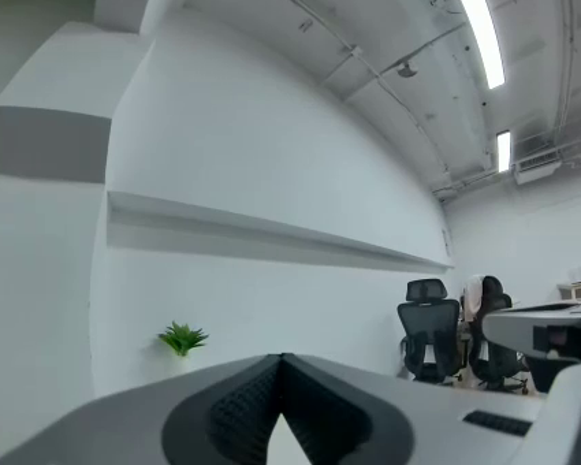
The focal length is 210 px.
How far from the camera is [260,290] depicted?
0.958 meters

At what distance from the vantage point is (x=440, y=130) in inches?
92.79

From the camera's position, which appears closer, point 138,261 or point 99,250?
point 99,250

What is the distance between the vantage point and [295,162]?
1154 mm

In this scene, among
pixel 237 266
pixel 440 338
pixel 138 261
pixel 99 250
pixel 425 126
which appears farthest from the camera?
pixel 425 126

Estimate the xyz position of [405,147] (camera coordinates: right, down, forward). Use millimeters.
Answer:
(1607, -1224, 2675)

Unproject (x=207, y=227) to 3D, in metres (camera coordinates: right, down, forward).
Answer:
(-0.372, -0.026, 0.884)

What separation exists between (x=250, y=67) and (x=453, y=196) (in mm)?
4623

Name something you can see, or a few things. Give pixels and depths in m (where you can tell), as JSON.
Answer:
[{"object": "white wall", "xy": [248, 179], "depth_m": 0.901}, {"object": "ceiling lights", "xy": [479, 28]}]

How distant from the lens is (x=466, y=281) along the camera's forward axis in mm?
3563

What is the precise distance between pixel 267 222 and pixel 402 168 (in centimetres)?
241.8

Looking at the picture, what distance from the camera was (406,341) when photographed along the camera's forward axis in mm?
1713

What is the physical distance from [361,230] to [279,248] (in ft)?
2.042

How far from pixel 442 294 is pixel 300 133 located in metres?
1.562

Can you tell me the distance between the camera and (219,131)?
87.7 cm

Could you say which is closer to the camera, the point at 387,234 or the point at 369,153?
the point at 387,234

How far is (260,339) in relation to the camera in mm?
876

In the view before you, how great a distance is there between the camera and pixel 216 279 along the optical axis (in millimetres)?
841
